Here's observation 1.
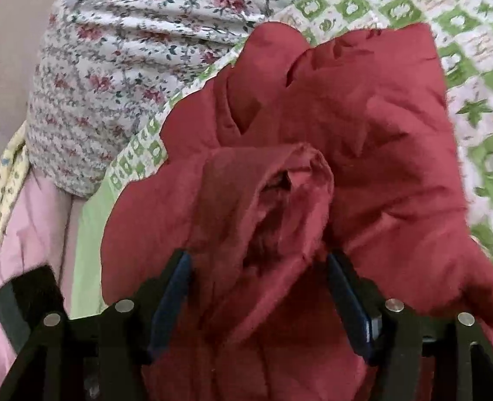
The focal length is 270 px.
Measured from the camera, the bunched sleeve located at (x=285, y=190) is 12.4 centimetres away.
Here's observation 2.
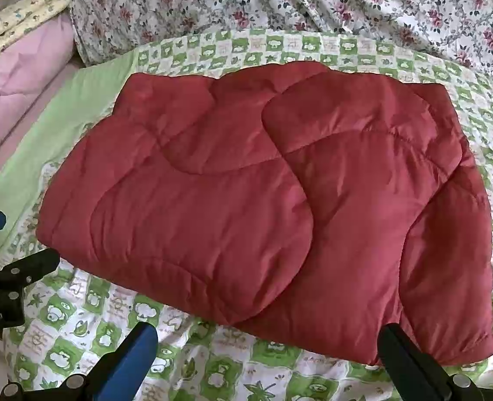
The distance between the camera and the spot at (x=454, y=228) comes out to 14.6 centimetres.
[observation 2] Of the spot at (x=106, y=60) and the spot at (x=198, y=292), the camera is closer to the spot at (x=198, y=292).
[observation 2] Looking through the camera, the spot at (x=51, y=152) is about 51.4 centimetres away.
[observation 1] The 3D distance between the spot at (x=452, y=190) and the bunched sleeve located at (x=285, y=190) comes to 8.5 centimetres.
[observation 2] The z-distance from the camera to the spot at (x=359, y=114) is 21.1 centimetres.
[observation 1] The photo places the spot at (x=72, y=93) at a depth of 43.2 centimetres.
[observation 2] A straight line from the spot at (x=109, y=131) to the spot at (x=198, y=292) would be 24.6 centimetres long.
